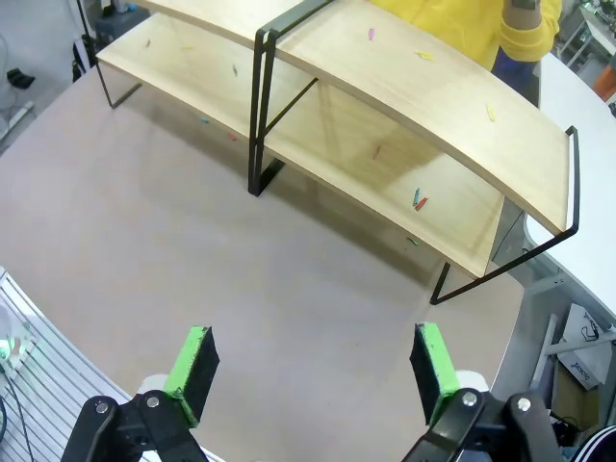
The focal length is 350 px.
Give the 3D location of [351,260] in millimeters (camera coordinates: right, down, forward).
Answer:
(80, 41, 637)

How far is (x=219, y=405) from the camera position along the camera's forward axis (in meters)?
0.509

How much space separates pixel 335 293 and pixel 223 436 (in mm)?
315

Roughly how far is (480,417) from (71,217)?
2.357 feet

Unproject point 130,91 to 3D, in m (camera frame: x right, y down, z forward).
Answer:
(-0.421, -0.346, 0.697)

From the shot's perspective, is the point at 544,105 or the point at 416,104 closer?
the point at 416,104

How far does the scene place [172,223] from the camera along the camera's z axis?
0.605m

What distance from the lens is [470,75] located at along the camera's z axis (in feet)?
1.272

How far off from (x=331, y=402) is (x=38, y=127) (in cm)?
88.5

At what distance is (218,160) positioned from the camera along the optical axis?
0.668 metres

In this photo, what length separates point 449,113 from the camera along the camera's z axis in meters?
0.350

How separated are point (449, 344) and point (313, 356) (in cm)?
26.7

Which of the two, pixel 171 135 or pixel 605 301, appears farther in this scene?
pixel 605 301

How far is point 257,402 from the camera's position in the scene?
0.520 m

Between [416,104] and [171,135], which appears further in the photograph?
[171,135]

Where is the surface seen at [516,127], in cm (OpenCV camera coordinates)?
(26.3, -14.0, 36.9)

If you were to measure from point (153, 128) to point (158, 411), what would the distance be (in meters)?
0.716

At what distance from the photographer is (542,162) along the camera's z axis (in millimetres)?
356

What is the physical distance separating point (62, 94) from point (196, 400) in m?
0.917

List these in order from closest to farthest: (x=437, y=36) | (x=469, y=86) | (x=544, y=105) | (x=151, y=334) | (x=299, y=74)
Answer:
(x=469, y=86) → (x=151, y=334) → (x=299, y=74) → (x=437, y=36) → (x=544, y=105)

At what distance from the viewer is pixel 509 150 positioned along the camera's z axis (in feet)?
1.145

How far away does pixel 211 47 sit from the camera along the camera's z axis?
57.3 cm

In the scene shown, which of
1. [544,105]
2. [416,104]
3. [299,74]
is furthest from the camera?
[544,105]
